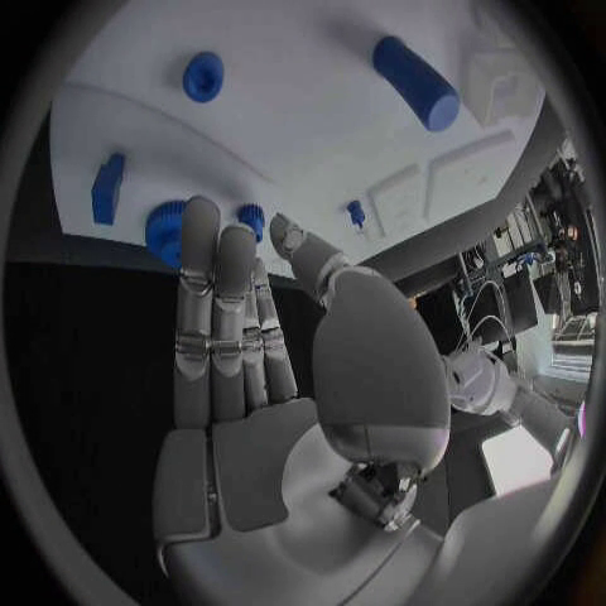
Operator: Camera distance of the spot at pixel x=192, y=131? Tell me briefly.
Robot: It's roughly 6.2 centimeters from the lens.
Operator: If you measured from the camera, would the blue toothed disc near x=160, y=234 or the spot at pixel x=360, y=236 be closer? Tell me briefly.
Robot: The nearer one is the blue toothed disc near x=160, y=234.
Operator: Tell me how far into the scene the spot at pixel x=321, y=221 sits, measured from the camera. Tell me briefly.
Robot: It's about 16.7 centimeters away.
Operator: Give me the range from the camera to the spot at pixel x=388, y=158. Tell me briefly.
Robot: Estimated at 10.3 centimeters.
